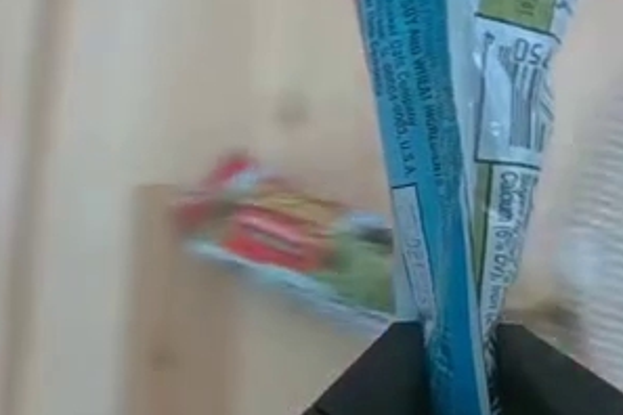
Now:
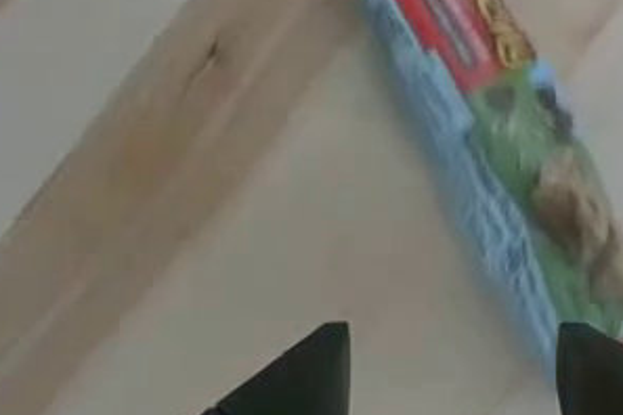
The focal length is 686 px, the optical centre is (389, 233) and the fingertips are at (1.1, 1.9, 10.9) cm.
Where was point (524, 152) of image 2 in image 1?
[374, 275]
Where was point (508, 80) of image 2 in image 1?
[334, 243]
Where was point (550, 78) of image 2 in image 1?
[364, 217]
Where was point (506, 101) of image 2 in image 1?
[343, 258]
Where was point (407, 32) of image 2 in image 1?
[251, 264]
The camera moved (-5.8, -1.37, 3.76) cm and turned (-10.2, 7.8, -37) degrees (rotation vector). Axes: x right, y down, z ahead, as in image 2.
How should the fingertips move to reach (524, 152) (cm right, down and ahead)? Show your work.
Match in image 1: (374, 275)
Lens distortion: small
With the camera's turn undone = (374, 275) rotated by (10.2, -7.8, 37) degrees = (301, 113)
Shift in x = 301 - 524 = -223 px
Pixels from centre = 301 - 389 = -88 px
Depth = (focal length * move right - pixels from centre * move ahead) / shift = (686 * (-5.8) - (-88) * 3.76) / (-223) = (-3978.8 - (-330.88)) / (-223) = -3647.92 / (-223) = 16.4 cm
Right of the camera = (x - centre x) * depth / focal length = (524 - 389) * 16.4 / 686 = 3.2 cm
Down from the camera = (y - centre y) * depth / focal length = (152 - 233) * 16.4 / 686 = -1.9 cm
From the fingertips = (right, down, depth) - fingertips = (3.2, -1.9, 16.4) - (1.1, 1.9, 10.9) = (2.1, -3.8, 5.5) cm
Is that point where the fingertips would close? no
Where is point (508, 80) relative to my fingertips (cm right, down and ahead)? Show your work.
Match in image 1: (334, 243)
Lens distortion: small
With the camera's turn undone = (334, 243) rotated by (10.2, -7.8, 37) degrees = (287, 60)
Shift in x = 287 - 508 = -221 px
Pixels from centre = 287 - 389 = -102 px
Depth = (focal length * move right - pixels from centre * move ahead) / shift = (686 * (-5.8) - (-102) * 3.76) / (-221) = (-3978.8 - (-383.52)) / (-221) = -3595.28 / (-221) = 16.3 cm
Right of the camera = (x - centre x) * depth / focal length = (508 - 389) * 16.3 / 686 = 2.8 cm
Down from the camera = (y - centre y) * depth / focal length = (80 - 233) * 16.3 / 686 = -3.6 cm
From the fingertips = (right, down, depth) - fingertips = (2.8, -3.6, 16.3) - (1.1, 1.9, 10.9) = (1.7, -5.5, 5.4) cm
Is that point where the fingertips would close? no
